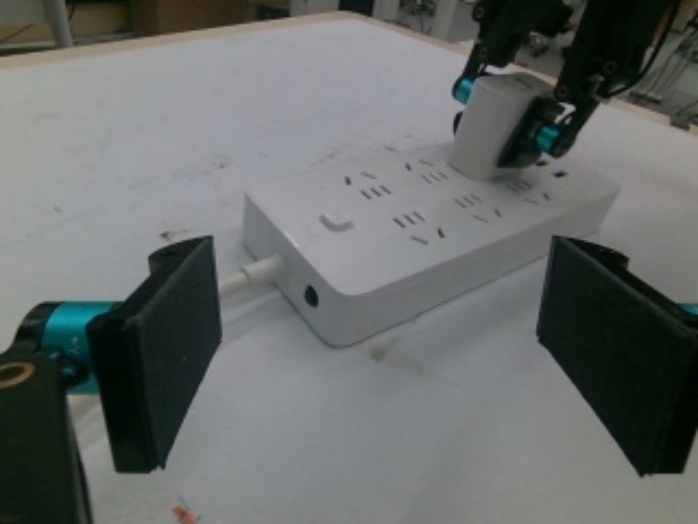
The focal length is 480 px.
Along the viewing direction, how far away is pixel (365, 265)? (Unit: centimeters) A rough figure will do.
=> Around 19 centimetres.
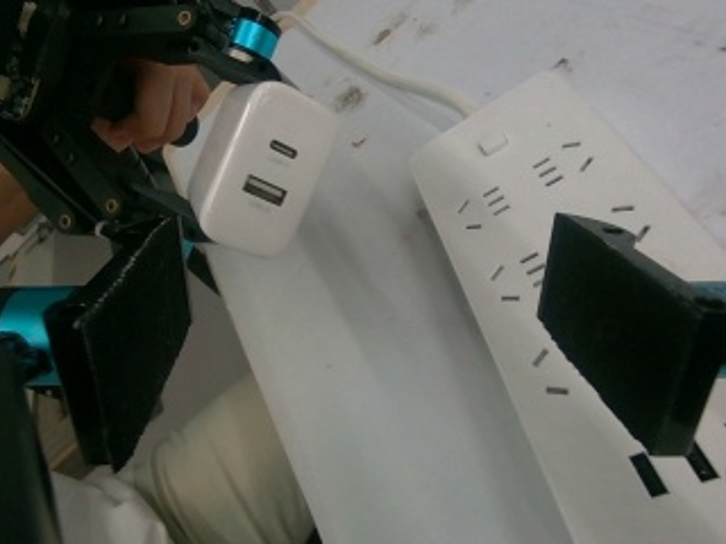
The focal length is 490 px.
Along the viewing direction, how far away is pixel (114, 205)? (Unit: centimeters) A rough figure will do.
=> Around 17 centimetres.
